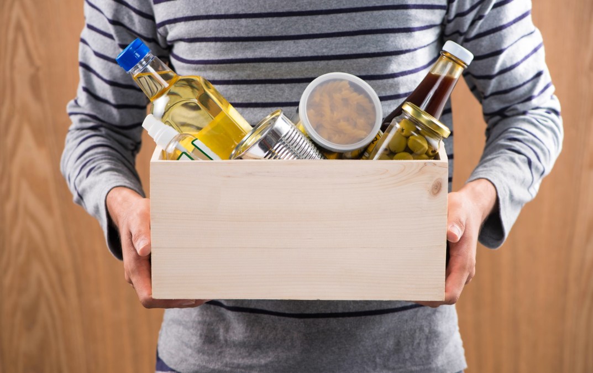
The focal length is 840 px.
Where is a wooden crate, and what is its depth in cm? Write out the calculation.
Position in the image: (298, 229)
Edge pixels: (153, 229), (445, 229)
Size in pixels = 445 - 153 = 292 px
True size ≈ 34.3 cm
Depth = focal length * true size / size in pixels = 840 * 34.3 / 292 = 98.7 cm
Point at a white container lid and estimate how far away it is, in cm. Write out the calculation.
Position in the image: (346, 108)
Edge pixels: (299, 107), (382, 115)
Size in pixels = sqrt((382 - 299)^2 + (115 - 107)^2) = 83 px
True size ≈ 10.1 cm
Depth = focal length * true size / size in pixels = 840 * 10.1 / 83 = 102.2 cm
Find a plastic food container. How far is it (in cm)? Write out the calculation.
Position in the image: (340, 112)
Edge pixels: (303, 91), (376, 133)
Size in pixels = sqrt((376 - 303)^2 + (133 - 91)^2) = 84 px
True size ≈ 10.2 cm
Depth = focal length * true size / size in pixels = 840 * 10.2 / 84 = 102.0 cm
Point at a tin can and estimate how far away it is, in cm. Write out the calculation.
Position in the image: (276, 141)
Edge pixels: (239, 143), (316, 147)
Size in pixels = sqrt((316 - 239)^2 + (147 - 143)^2) = 77 px
True size ≈ 9.0 cm
Depth = focal length * true size / size in pixels = 840 * 9.0 / 77 = 98.2 cm
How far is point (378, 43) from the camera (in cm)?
122.0
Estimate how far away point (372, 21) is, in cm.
121.6
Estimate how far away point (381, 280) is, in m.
1.001
